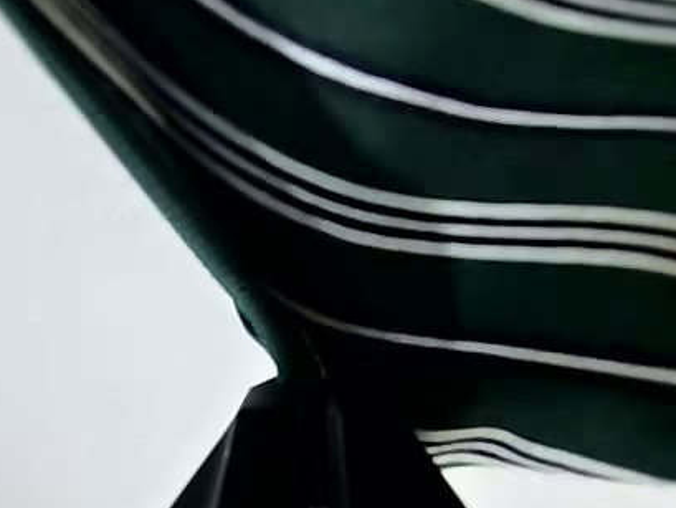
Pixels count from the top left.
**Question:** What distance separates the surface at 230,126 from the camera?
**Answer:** 11.4 cm

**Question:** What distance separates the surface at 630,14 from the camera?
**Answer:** 11.1 cm

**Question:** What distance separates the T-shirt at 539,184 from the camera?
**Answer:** 11.4 cm

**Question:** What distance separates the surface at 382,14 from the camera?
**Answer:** 11.2 cm

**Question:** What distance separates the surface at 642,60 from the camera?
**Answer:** 11.1 cm

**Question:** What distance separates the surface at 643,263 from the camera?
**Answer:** 11.7 cm

